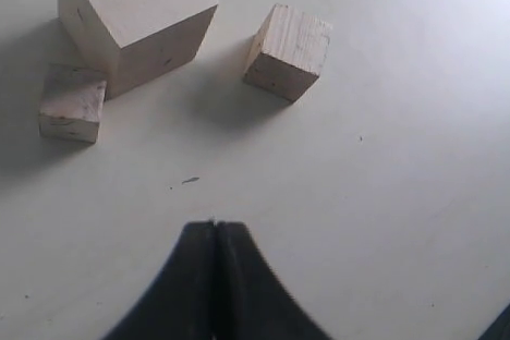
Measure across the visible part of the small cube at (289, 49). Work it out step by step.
Physical size ≈ 6.7 cm
Edges: (271, 92), (305, 13)
Size in pixels = √((305 - 271)² + (92 - 13)²) = 86 px
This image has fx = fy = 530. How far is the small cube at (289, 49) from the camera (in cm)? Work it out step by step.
Distance = focal length · physical size / size in pixels = 530 · 6.7 / 86 = 41.3 cm
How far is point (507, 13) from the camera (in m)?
0.54
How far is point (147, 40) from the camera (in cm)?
34.8
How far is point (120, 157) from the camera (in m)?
0.39
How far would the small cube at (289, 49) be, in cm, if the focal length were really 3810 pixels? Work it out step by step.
Distance = focal length · physical size / size in pixels = 3810 · 6.7 / 86 = 296.8 cm
